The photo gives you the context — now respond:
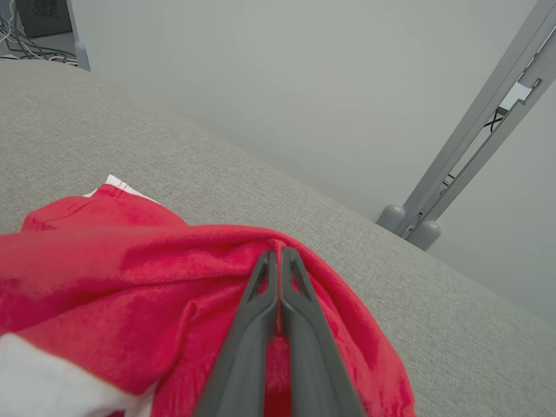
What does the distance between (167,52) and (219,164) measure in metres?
0.443

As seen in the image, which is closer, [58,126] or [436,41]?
[58,126]

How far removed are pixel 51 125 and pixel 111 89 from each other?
0.462 feet

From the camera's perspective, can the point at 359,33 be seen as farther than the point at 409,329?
Yes

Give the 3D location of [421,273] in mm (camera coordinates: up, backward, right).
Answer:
(-66, -289, 146)

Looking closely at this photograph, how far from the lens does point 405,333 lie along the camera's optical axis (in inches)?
8.78

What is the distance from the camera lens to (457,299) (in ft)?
0.909

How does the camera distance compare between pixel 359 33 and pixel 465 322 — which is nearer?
pixel 465 322

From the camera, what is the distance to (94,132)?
12.37 inches

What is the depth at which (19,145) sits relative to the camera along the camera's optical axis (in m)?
0.266

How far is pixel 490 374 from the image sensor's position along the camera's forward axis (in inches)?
8.64

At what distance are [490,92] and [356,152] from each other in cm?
20.8

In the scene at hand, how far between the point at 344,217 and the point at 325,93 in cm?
26.6

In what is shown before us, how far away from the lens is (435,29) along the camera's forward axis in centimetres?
36.9

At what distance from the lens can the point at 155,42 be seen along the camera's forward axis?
2.021 feet

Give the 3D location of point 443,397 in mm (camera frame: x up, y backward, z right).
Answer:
(-130, -192, 113)

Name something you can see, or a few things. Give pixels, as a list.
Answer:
- red garment [136, 284]

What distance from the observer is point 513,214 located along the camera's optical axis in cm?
43.5
